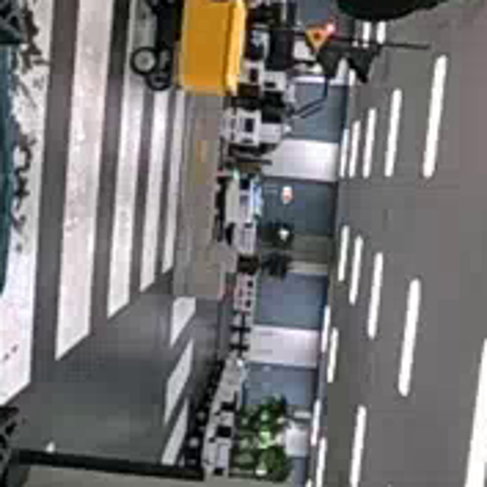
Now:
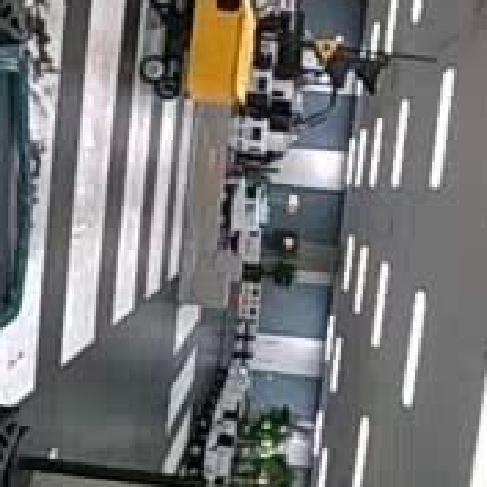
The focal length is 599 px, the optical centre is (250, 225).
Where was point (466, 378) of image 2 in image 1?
[462, 366]
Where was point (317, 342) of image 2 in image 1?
[313, 333]
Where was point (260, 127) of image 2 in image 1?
[252, 119]
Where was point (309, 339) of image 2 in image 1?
[305, 330]
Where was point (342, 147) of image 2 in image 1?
[335, 137]
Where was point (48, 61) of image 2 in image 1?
[37, 53]
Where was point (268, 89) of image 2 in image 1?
[260, 80]
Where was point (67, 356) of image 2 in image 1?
[62, 348]
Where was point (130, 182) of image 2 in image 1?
[122, 175]
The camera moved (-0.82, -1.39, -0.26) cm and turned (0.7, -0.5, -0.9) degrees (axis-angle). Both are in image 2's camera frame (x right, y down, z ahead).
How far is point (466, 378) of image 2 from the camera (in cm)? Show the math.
Match in image 1: (462, 366)
Lens distortion: small
Without the rotation = (462, 366) rotated by (-0.7, 0.5, 0.9) degrees = (466, 378)
Disparity in x = 466 - 466 = 0 px, too small to triangulate
Depth by eye ≈ 470.3 cm
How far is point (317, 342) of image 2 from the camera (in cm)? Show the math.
Match in image 1: (313, 333)
Lens distortion: small
Without the rotation = (313, 333) rotated by (-0.7, 0.5, 0.9) degrees = (317, 342)
Disparity in x = 317 - 317 = 0 px, too small to triangulate
Depth by eye ≈ 1435.0 cm
